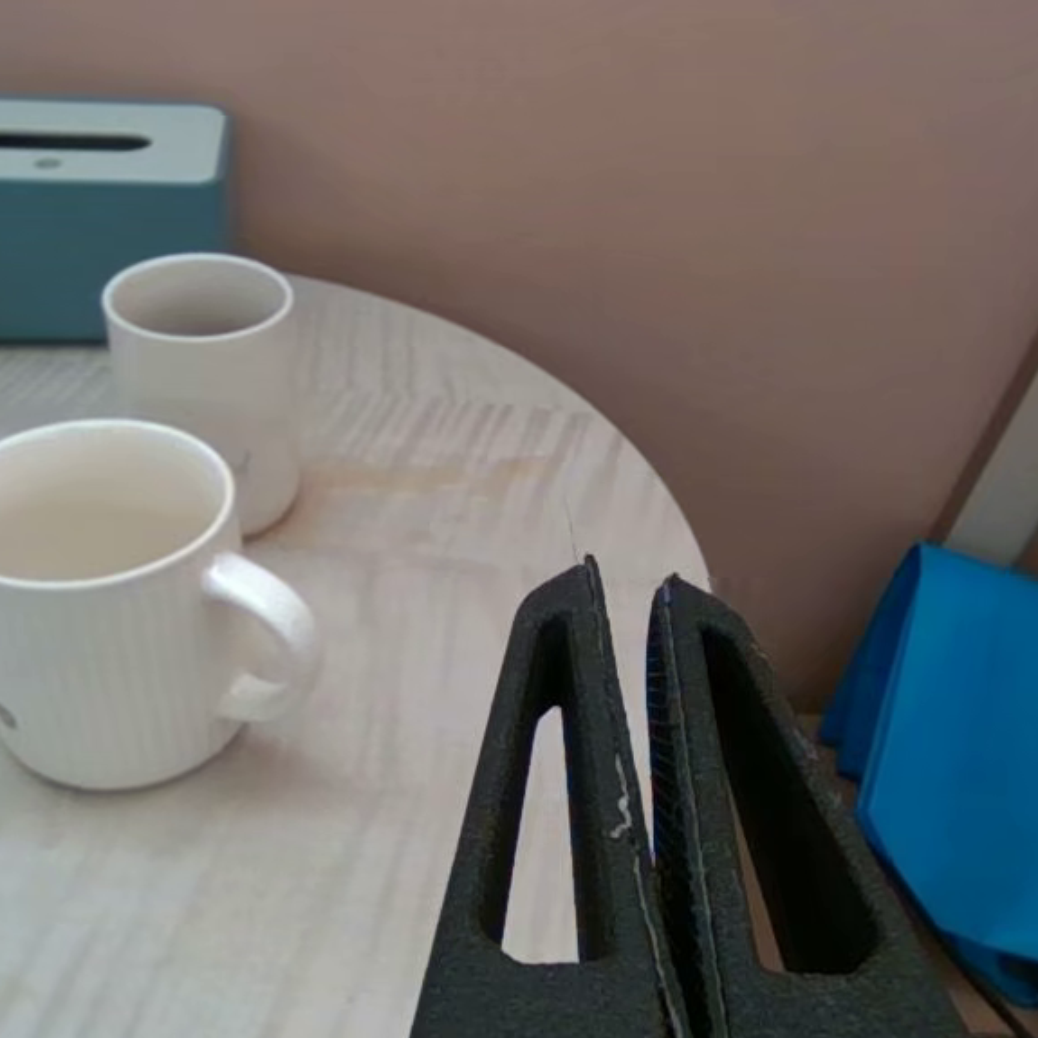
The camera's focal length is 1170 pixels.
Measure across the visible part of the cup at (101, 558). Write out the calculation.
Actual span ≈ 12.4 cm
Edges: (39, 426), (200, 767)
Span in the image = √((200 - 39)² + (767 - 426)²) = 377 px
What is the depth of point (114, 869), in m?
0.371
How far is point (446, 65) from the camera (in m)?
0.621
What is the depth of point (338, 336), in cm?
62.5
